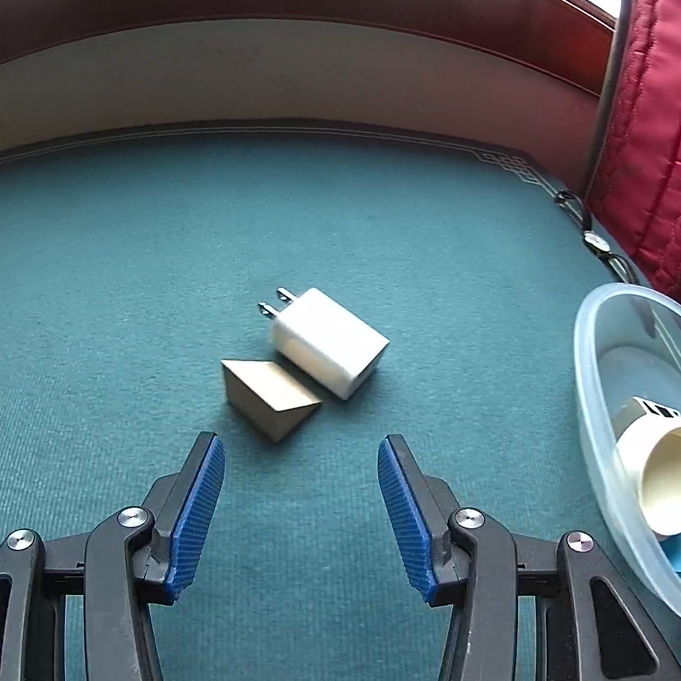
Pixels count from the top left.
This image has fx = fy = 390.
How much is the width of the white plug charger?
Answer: Something like 3.2 cm.
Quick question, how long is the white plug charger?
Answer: close to 4.6 cm
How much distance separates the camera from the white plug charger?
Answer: Roughly 16.2 cm from the viewpoint.
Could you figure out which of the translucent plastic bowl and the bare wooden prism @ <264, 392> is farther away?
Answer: My answer is the translucent plastic bowl.
